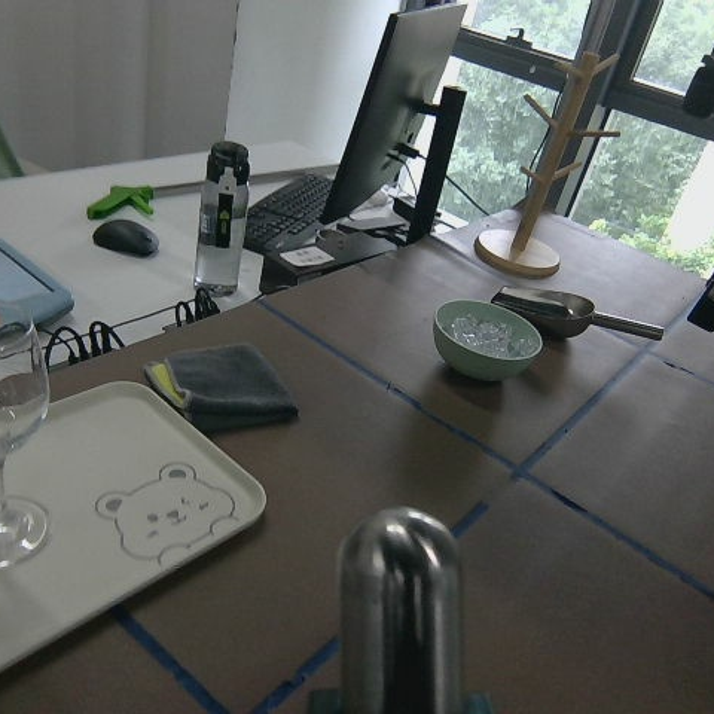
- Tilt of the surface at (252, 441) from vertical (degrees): 90°
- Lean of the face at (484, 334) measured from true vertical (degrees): 76°
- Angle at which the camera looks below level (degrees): 37°
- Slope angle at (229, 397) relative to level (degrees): 7°
